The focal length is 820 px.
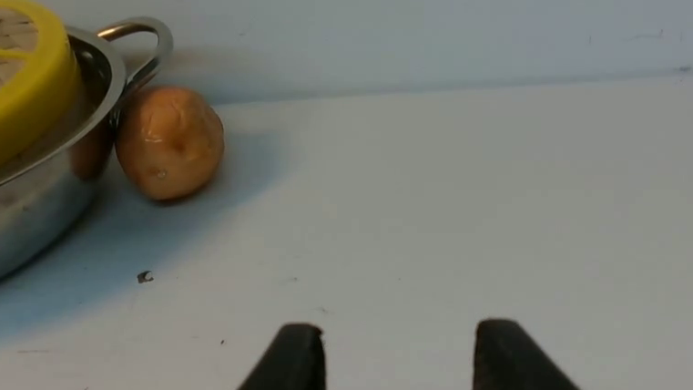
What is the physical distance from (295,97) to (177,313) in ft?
0.844

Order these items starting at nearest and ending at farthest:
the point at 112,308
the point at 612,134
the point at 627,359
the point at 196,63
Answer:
the point at 627,359 → the point at 112,308 → the point at 612,134 → the point at 196,63

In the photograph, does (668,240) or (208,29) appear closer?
(668,240)

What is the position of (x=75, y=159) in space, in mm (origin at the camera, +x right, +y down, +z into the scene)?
(-143, -19, 442)

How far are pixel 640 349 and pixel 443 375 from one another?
84 millimetres

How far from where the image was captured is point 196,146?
1.595ft

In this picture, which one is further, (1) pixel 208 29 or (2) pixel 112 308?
(1) pixel 208 29

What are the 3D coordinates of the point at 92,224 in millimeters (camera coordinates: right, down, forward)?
(-150, 17, 494)

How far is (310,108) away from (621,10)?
227 mm

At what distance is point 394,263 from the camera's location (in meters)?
0.426

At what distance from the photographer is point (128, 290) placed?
0.433m

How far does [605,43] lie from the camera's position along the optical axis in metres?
0.576

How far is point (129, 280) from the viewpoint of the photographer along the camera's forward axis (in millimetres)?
441

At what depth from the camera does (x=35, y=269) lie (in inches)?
18.10

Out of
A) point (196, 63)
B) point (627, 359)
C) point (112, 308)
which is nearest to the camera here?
point (627, 359)

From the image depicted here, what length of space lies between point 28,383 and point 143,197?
16.0 cm

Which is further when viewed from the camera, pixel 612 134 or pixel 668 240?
pixel 612 134

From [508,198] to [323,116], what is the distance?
0.568 feet

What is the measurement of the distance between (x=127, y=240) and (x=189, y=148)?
0.062m

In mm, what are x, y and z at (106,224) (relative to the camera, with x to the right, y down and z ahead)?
(-141, 17, 492)

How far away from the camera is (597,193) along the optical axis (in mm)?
460

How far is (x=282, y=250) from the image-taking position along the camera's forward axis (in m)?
0.448

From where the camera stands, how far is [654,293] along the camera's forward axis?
38.1cm
